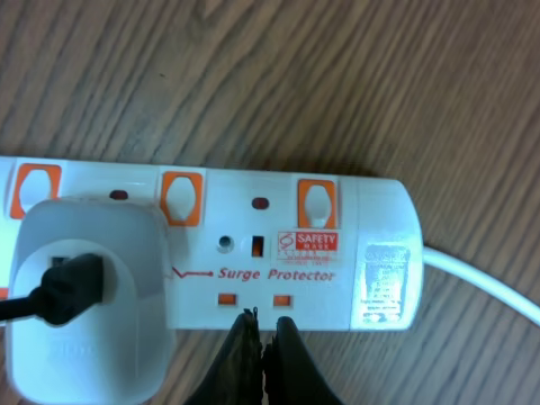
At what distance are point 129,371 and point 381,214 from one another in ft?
0.36

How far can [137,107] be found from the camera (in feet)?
0.54

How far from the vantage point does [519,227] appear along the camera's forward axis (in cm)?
18.6

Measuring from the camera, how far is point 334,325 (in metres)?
0.15

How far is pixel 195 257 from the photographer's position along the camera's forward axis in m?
0.14

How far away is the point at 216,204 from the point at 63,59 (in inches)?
3.76

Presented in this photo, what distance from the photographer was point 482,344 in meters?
0.19

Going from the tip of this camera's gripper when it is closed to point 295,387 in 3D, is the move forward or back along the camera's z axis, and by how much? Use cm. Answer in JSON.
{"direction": "back", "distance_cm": 3.6}

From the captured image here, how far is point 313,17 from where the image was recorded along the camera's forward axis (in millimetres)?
168

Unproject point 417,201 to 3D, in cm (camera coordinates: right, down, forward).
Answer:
(7.3, 0.0, 18.0)

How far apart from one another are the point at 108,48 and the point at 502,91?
0.19 meters

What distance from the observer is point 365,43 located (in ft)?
0.56

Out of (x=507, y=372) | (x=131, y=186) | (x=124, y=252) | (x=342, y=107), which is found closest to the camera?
(x=124, y=252)

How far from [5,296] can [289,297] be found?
0.366ft

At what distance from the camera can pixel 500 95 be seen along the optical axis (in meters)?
0.18

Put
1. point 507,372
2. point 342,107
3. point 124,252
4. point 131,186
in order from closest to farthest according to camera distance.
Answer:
point 124,252
point 131,186
point 342,107
point 507,372

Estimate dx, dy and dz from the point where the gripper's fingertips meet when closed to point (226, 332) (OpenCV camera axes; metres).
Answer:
(-0.022, 0.028, 0.082)

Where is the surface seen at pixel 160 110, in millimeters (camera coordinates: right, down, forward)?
(-49, -41, 165)

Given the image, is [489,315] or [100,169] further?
[489,315]

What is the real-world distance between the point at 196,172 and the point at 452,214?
0.13 meters

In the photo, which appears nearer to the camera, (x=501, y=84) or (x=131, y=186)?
(x=131, y=186)

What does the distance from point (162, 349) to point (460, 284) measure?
0.15m

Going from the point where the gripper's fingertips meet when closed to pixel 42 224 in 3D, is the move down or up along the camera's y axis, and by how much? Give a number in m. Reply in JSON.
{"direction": "up", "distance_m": 0.028}

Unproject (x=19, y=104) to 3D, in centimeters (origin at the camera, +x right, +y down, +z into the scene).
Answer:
(-11.0, -4.3, 16.0)

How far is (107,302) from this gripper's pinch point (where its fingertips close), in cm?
5.3

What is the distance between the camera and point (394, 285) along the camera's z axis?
0.15m

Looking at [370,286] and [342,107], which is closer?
[370,286]
